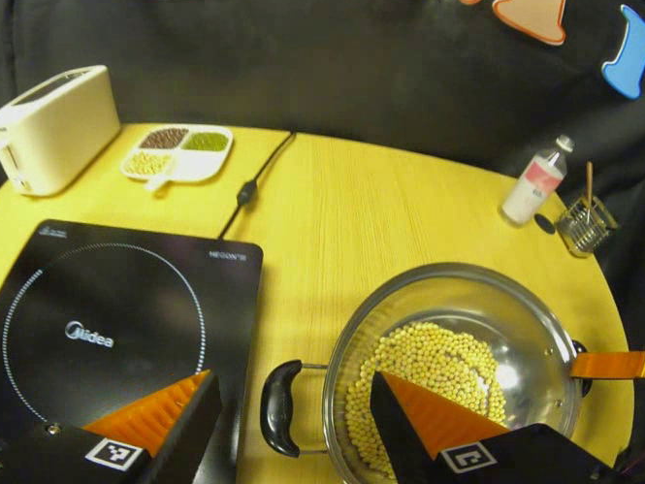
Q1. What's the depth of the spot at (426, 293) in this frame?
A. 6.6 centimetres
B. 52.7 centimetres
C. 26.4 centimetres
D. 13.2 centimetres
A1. C

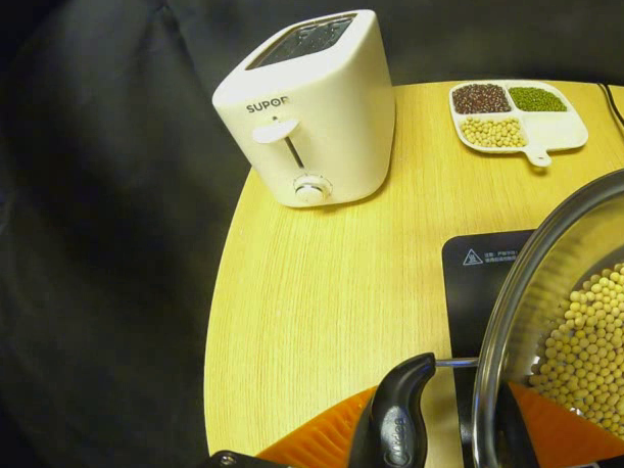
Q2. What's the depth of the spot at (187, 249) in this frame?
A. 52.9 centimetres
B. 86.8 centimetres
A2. A

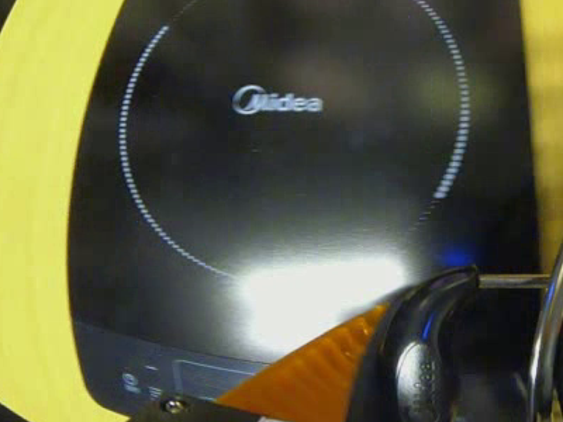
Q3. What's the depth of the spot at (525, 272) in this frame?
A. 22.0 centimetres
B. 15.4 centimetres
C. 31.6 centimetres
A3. B

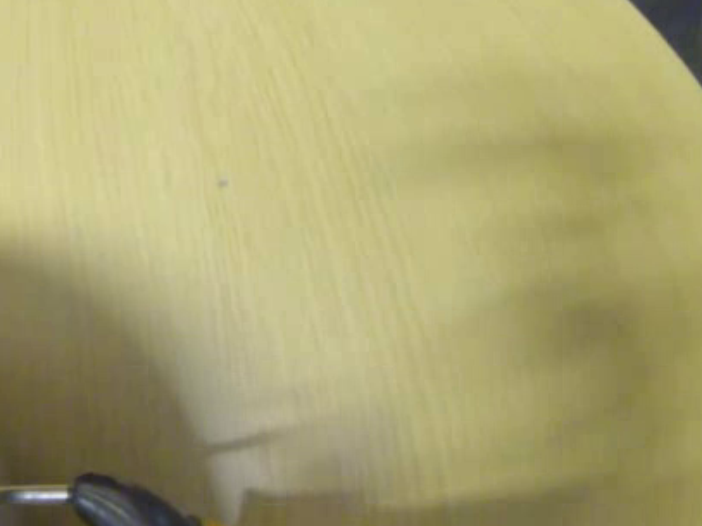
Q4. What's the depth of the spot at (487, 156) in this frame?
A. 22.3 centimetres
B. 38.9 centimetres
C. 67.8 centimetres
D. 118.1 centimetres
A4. A

